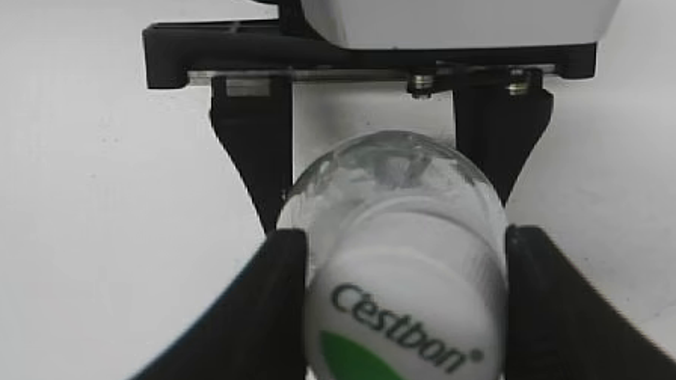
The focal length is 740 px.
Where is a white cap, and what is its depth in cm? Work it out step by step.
Pixel: (406, 300)
Edge pixels: (305, 324), (504, 324)
Span in pixels = 504 − 305 = 199 px
Real span ≈ 2.8 cm
Distance from the camera = focal length × real span / span in pixels = 740 × 2.8 / 199 = 10.4 cm
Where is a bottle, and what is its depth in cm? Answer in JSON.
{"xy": [403, 220], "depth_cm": 10.9}
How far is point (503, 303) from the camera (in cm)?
10.8
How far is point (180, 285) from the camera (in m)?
0.288
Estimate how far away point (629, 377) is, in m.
0.077
